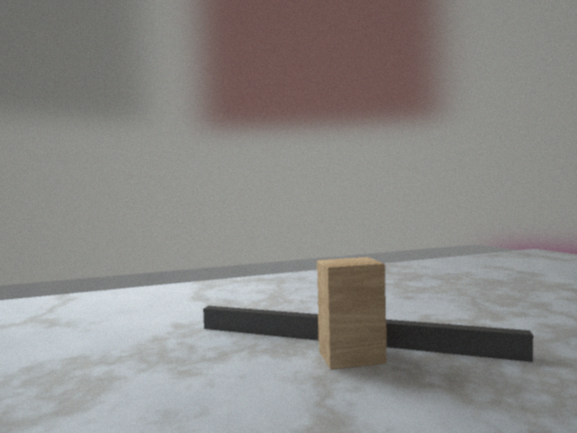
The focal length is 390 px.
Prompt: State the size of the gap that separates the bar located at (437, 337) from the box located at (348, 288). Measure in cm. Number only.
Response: 0.4

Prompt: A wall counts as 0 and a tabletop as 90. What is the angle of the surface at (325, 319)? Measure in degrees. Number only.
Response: 0

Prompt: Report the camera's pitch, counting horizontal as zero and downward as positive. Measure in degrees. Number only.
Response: 3

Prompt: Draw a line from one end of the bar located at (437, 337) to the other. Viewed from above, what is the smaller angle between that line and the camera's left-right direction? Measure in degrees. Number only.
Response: 19

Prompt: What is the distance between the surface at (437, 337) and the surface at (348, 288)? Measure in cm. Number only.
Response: 9.0

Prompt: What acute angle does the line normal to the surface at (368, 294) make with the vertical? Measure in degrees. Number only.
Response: 90

